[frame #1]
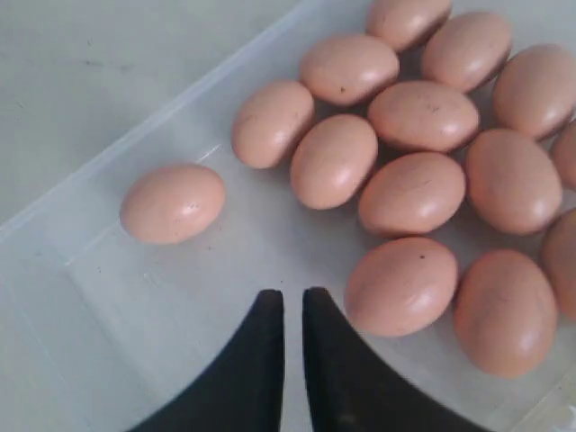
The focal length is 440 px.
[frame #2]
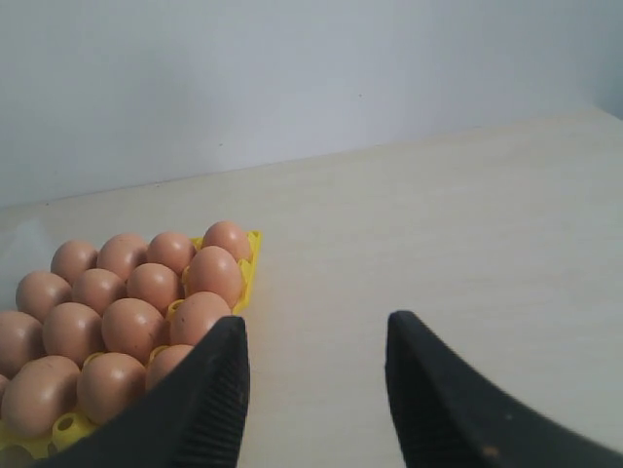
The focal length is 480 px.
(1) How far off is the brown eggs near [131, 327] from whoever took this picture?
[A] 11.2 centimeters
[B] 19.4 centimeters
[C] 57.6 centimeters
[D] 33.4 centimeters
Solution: [D] 33.4 centimeters
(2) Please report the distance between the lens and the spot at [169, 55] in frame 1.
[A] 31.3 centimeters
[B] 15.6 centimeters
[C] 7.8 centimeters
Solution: [A] 31.3 centimeters
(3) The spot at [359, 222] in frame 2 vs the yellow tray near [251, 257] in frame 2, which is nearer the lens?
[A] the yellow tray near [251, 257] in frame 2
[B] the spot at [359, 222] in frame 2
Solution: [A] the yellow tray near [251, 257] in frame 2
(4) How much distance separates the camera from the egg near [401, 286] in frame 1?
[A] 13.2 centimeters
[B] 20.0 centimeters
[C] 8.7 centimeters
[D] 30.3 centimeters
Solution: [B] 20.0 centimeters
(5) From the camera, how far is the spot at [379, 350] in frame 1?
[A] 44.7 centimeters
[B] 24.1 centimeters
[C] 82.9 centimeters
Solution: [B] 24.1 centimeters
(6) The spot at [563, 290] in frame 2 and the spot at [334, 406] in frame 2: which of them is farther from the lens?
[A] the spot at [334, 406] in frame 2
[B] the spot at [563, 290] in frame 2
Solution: [B] the spot at [563, 290] in frame 2
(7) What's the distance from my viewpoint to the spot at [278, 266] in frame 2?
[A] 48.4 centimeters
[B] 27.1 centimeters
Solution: [A] 48.4 centimeters
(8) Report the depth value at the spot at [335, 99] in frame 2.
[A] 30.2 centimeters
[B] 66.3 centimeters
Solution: [B] 66.3 centimeters
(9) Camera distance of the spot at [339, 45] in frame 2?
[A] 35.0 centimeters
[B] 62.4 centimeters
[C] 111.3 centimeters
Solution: [B] 62.4 centimeters
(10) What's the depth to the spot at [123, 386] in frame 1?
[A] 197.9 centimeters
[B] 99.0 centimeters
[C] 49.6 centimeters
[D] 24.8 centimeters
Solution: [D] 24.8 centimeters
